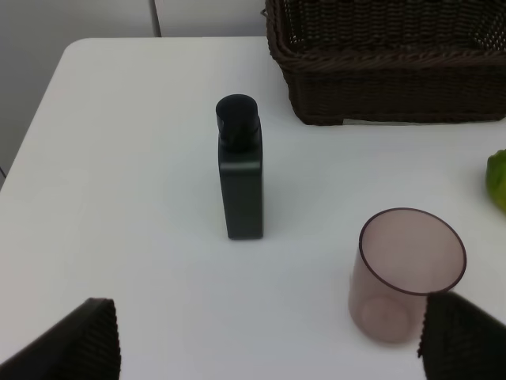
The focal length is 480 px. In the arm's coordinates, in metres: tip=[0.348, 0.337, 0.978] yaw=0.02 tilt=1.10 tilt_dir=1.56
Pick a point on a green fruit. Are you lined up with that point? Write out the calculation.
Green fruit: at (494, 182)
Spot straight below the gripper: below the image
Gap right in the image: about 0.226 m
Gap up in the image: about 0.232 m
Image right, in the arm's axes = (cos(yaw), sin(yaw)) = (cos(0.02), sin(0.02)) = (1.000, 0.020)
Image up, in the arm's axes = (-sin(yaw), cos(yaw)) = (-0.020, 1.000)
Move = gap right * image right + gap up * image up = 0.226 * (1.000, 0.020) + 0.232 * (-0.020, 1.000) = (0.221, 0.237) m
Goal = tip + move = (0.348, 0.337) + (0.221, 0.237) = (0.569, 0.574) m
Length of the move = sqrt(0.221^2 + 0.237^2) = 0.324 m
Lined up (within 0.02 m)? 0.324 >= 0.02, so no
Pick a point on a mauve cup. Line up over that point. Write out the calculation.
Mauve cup: at (412, 253)
Spot straight below the gripper: below the image
Gap right in the image: about 0.120 m
Gap up in the image: about 0.134 m
Image right, in the arm's axes = (cos(yaw), sin(yaw)) = (cos(0.02), sin(0.02)) = (1.000, 0.020)
Image up, in the arm's axes = (-sin(yaw), cos(yaw)) = (-0.020, 1.000)
Move = gap right * image right + gap up * image up = 0.120 * (1.000, 0.020) + 0.134 * (-0.020, 1.000) = (0.117, 0.136) m
Goal = tip + move = (0.348, 0.337) + (0.117, 0.136) = (0.465, 0.473) m
Length of the move = sqrt(0.117^2 + 0.136^2) = 0.179 m
Lined up before moving (within 0.02 m)? 0.179 >= 0.02, so no
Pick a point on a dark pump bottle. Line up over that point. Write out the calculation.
Dark pump bottle: at (239, 142)
Spot straight below the gripper: below the image
Gap right in the image: about -0.007 m
Gap up in the image: about 0.196 m
Image right, in the arm's axes = (cos(yaw), sin(yaw)) = (cos(0.02), sin(0.02)) = (1.000, 0.020)
Image up, in the arm's axes = (-sin(yaw), cos(yaw)) = (-0.020, 1.000)
Move = gap right * image right + gap up * image up = -0.007 * (1.000, 0.020) + 0.196 * (-0.020, 1.000) = (-0.011, 0.196) m
Goal = tip + move = (0.348, 0.337) + (-0.011, 0.196) = (0.337, 0.533) m
Length of the move = sqrt((-0.011)^2 + 0.196^2) = 0.196 m
Lined up before moving (within 0.02 m)? 0.196 >= 0.02, so no
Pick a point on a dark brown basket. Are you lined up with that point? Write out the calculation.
Dark brown basket: at (417, 61)
Spot straight below the gripper: below the image
Gap right in the image: about 0.153 m
Gap up in the image: about 0.318 m
Image right, in the arm's axes = (cos(yaw), sin(yaw)) = (cos(0.02), sin(0.02)) = (1.000, 0.020)
Image up, in the arm's axes = (-sin(yaw), cos(yaw)) = (-0.020, 1.000)
Move = gap right * image right + gap up * image up = 0.153 * (1.000, 0.020) + 0.318 * (-0.020, 1.000) = (0.147, 0.321) m
Goal = tip + move = (0.348, 0.337) + (0.147, 0.321) = (0.495, 0.658) m
Length of the move = sqrt(0.147^2 + 0.321^2) = 0.353 m
Lined up (within 0.02 m)? 0.353 >= 0.02, so no
